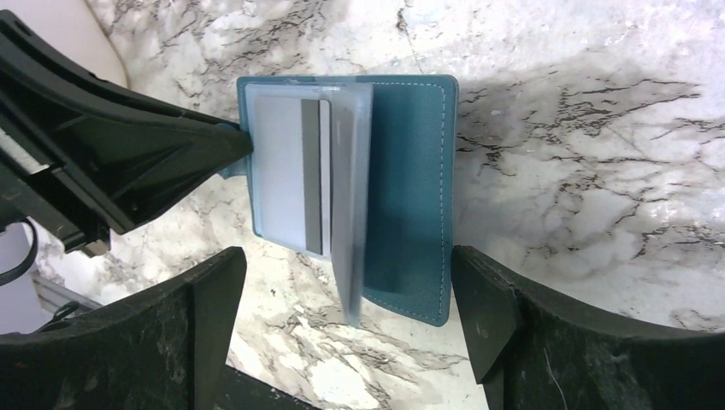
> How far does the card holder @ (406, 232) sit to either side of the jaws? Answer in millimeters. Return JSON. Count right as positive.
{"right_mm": 24}
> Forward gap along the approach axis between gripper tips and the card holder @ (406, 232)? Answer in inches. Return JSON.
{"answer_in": 0.4}
